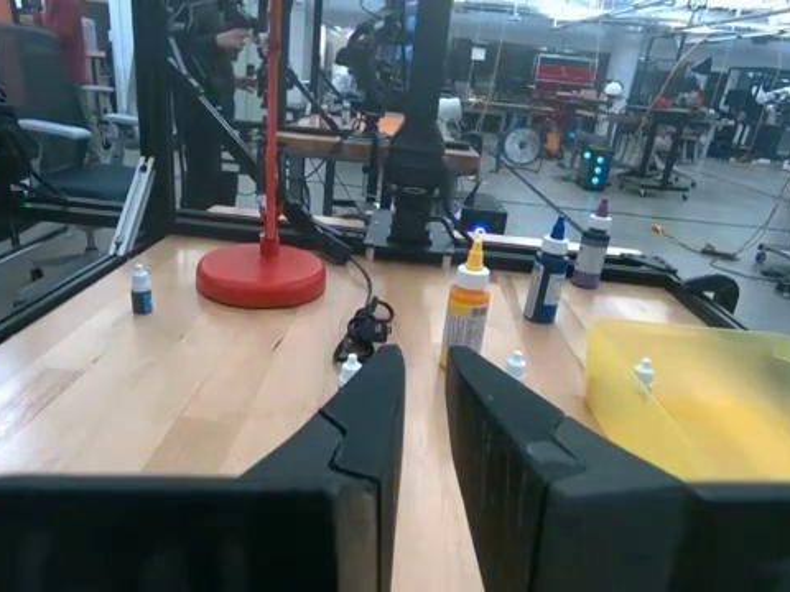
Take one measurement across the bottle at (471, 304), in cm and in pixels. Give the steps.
True size ≈ 3.3 cm
Edges: (448, 301), (487, 307)
Size in the image = √((487 − 448)² + (307 − 301)²) = 39 px
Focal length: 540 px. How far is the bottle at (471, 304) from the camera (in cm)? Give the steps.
Distance from the camera = focal length × true size / size in the image = 540 × 3.3 / 39 = 45.7 cm
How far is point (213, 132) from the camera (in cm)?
76.9
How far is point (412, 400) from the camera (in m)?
0.44
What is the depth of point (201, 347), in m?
0.49
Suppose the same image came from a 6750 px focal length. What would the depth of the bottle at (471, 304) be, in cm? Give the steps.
Distance from the camera = focal length × true size / size in the image = 6750 × 3.3 / 39 = 571.2 cm
